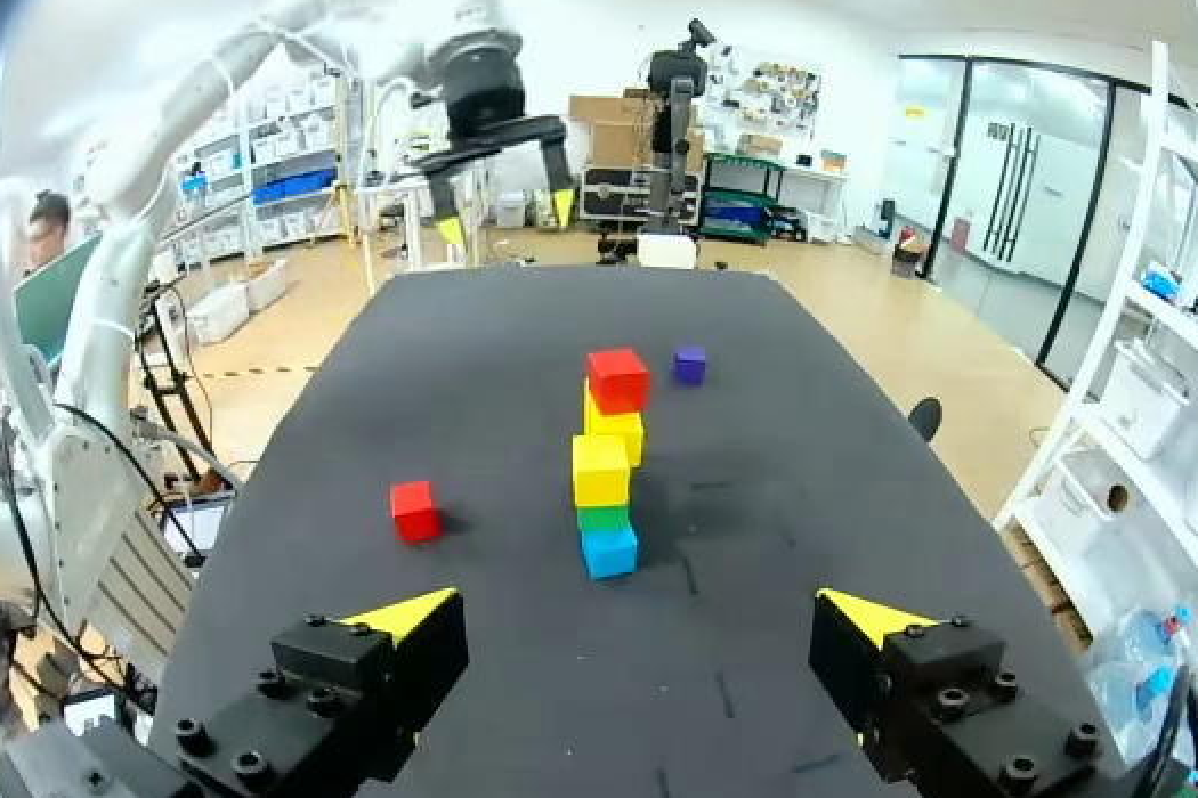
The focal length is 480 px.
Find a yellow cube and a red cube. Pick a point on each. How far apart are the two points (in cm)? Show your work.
Yellow cube: pixel (599, 457), depth: about 27.0 cm
Red cube: pixel (619, 375), depth: about 28.7 cm
Difference across the image: about 4.9 cm
Depth difference = 28.7 - 27.0 = 1.7 cm
Distance = sqrt(difference across the image^2 + depth difference^2) = sqrt(4.9^2 + 1.7^2) = 5.2 cm
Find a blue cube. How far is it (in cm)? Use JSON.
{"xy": [608, 548], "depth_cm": 29.2}
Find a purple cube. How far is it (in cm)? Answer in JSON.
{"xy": [690, 370], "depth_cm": 50.1}
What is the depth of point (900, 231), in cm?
414.8
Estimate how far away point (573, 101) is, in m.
3.21
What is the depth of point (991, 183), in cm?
297.2
